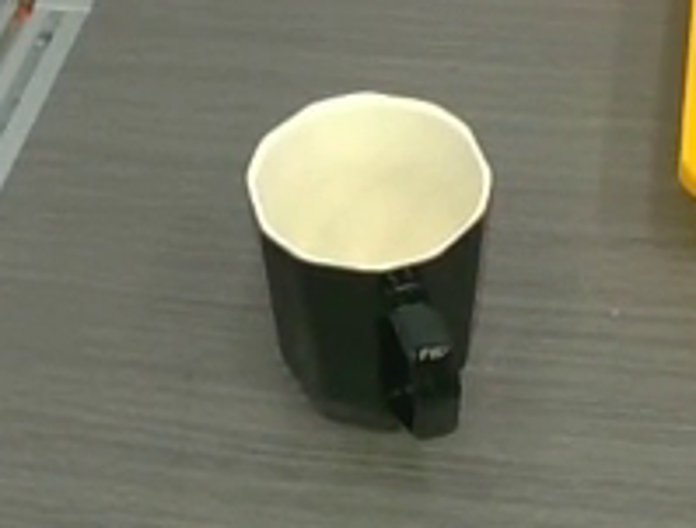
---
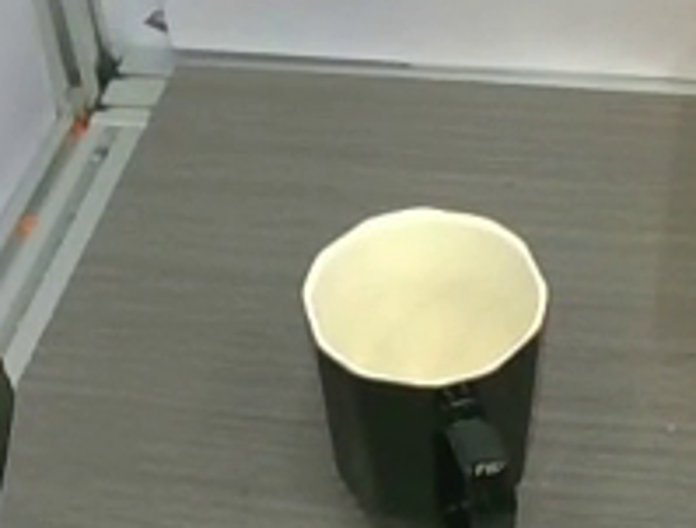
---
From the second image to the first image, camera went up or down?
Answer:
down
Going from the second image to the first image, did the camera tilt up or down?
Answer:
down
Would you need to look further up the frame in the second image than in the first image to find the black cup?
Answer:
no
